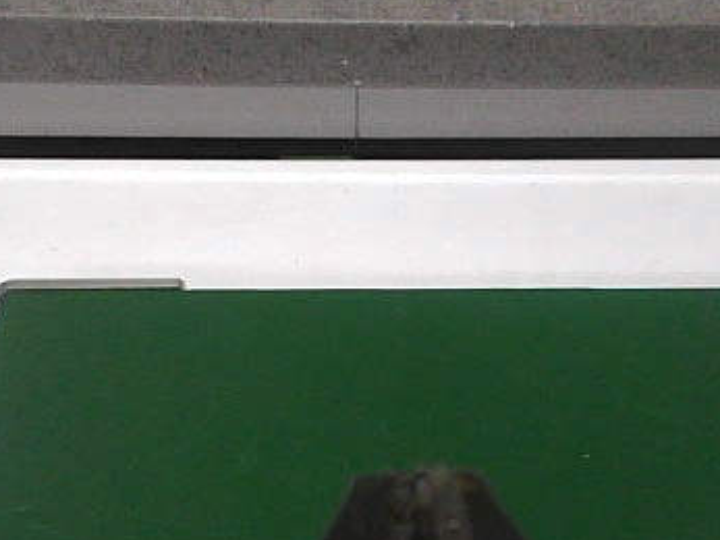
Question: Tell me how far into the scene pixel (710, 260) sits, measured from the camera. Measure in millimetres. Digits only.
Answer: 550

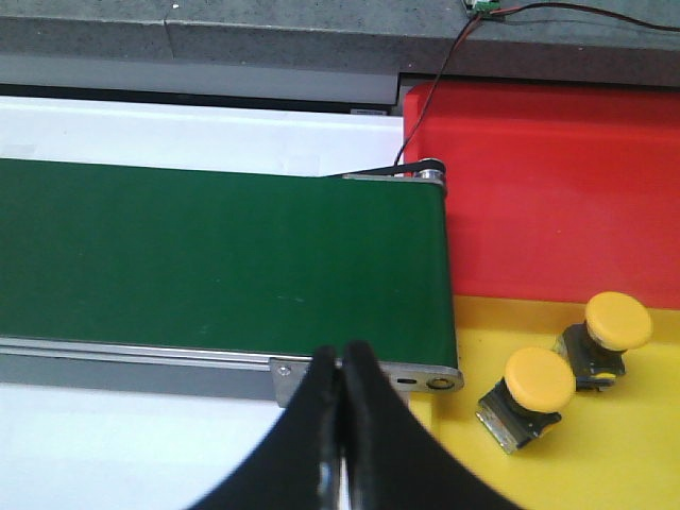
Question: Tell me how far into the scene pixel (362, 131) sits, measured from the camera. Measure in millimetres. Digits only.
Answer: 545

